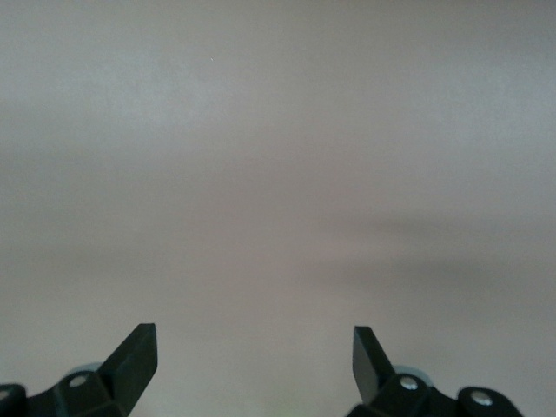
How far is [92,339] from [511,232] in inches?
29.93

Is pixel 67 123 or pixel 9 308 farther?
pixel 9 308

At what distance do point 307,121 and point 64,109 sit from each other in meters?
0.387

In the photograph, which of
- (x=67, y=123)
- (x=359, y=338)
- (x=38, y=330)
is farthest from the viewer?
(x=38, y=330)

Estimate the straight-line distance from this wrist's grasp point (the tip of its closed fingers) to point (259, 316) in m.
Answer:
0.453

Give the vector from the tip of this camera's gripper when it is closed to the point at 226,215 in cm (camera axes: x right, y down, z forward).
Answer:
(-7.9, -5.1, 39.8)

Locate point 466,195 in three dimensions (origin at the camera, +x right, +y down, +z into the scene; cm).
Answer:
(30.2, -2.4, 54.3)

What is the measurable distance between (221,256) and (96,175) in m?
0.246

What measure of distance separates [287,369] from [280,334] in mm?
74

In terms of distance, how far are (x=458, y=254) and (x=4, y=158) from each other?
772 mm

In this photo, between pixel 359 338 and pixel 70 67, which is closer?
pixel 359 338

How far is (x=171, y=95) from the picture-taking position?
523 mm

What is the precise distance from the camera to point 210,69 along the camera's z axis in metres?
0.513

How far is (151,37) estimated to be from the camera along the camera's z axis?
50.6cm

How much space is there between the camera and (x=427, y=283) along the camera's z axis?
1.887 feet

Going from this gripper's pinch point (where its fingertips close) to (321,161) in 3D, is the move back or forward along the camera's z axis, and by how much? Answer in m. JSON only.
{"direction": "forward", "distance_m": 0.374}

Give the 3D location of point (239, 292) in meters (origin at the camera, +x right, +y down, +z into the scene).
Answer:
(-0.072, 0.145, 0.589)

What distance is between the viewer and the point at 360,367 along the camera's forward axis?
13.7cm

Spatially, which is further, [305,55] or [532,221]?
[532,221]

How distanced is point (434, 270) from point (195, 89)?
49.4cm

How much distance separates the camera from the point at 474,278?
22.47 inches

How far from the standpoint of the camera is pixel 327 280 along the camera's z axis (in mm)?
580

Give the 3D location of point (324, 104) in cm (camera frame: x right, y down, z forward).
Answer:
(6.9, -16.3, 52.0)

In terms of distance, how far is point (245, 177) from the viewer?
1.796 ft

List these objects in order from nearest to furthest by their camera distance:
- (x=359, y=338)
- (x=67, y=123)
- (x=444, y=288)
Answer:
(x=359, y=338) → (x=67, y=123) → (x=444, y=288)

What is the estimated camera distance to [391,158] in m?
0.535

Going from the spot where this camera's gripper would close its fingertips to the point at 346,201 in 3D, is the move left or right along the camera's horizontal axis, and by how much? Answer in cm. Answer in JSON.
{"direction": "right", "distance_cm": 11.9}
